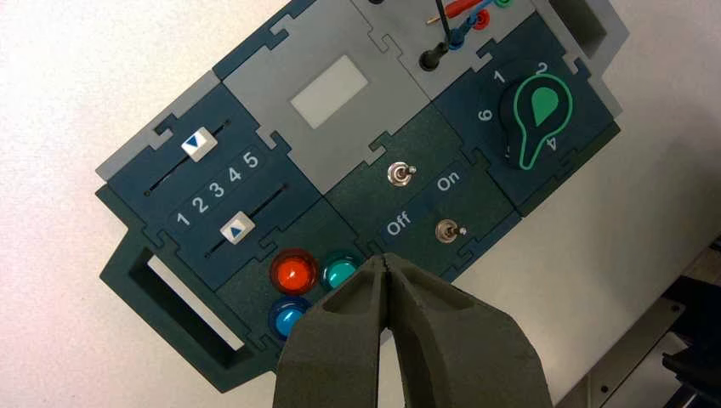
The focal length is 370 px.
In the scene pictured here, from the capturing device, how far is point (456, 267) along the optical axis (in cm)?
26.4

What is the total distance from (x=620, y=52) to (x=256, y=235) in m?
0.361

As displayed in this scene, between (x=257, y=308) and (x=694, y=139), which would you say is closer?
(x=257, y=308)

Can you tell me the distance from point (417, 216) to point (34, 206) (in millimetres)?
317

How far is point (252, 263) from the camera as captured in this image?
0.809 feet

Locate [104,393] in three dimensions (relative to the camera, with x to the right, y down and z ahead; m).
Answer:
(-0.229, 0.167, 0.327)

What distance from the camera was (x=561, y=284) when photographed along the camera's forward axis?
360 mm

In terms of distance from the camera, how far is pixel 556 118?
240 millimetres

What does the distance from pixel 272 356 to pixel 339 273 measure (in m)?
0.077

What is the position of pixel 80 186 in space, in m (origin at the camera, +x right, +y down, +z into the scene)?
(-0.236, -0.017, 0.308)

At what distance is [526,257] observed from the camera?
1.154ft

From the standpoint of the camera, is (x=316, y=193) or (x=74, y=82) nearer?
(x=316, y=193)

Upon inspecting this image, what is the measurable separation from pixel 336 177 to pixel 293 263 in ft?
0.209

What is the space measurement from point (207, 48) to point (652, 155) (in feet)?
1.392

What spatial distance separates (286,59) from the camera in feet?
0.777

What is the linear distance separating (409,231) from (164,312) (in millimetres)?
174

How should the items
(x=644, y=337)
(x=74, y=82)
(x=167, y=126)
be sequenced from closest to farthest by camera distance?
(x=167, y=126) < (x=74, y=82) < (x=644, y=337)

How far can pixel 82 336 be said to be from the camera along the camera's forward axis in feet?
1.050

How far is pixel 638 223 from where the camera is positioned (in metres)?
0.362

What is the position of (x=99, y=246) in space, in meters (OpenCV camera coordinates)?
(-0.224, 0.034, 0.314)

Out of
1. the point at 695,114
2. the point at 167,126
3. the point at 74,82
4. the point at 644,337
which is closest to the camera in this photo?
the point at 167,126

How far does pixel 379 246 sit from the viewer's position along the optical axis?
0.837 feet

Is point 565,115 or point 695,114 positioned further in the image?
point 695,114
